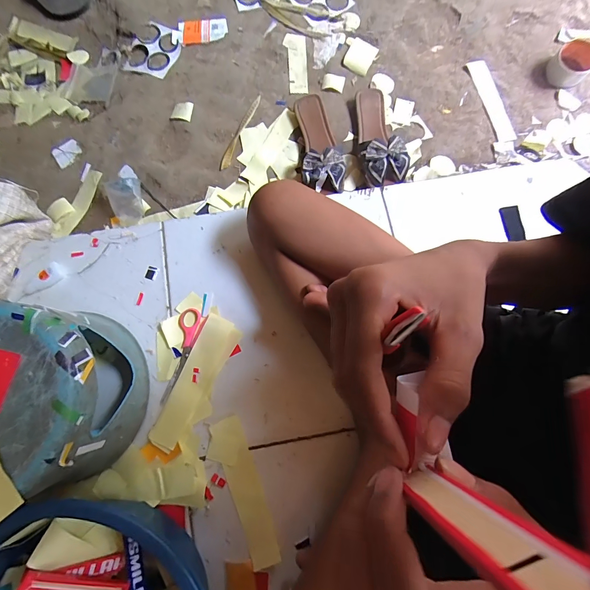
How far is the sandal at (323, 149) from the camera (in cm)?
67.2
